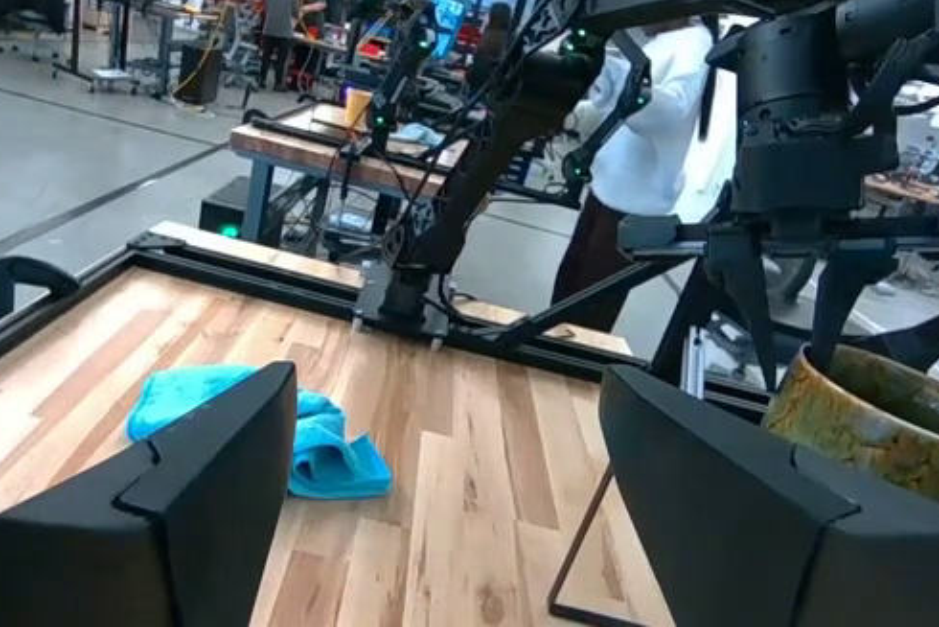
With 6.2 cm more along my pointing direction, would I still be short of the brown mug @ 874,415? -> yes
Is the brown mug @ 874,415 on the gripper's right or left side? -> right
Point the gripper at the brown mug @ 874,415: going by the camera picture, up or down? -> down
